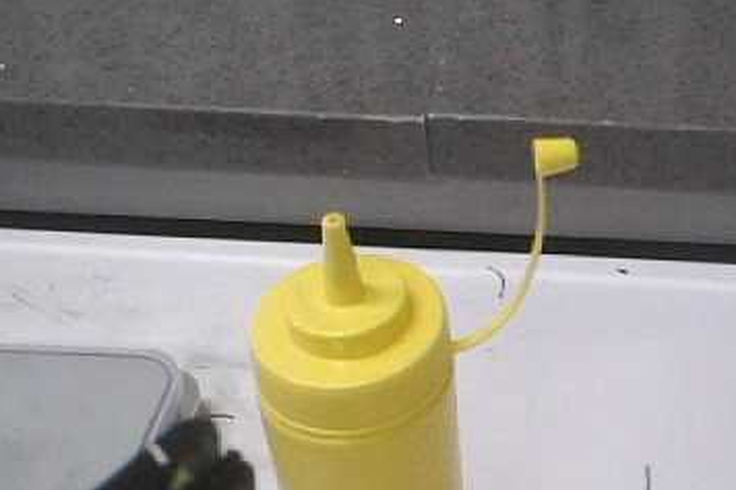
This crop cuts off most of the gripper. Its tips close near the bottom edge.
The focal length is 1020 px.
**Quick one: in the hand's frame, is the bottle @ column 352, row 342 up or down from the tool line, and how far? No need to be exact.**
You'd move 7 cm down.

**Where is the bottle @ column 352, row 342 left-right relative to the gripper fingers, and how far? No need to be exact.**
Maybe 5 cm to the left.

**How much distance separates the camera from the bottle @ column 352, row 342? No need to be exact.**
Roughly 29 cm from the viewpoint.

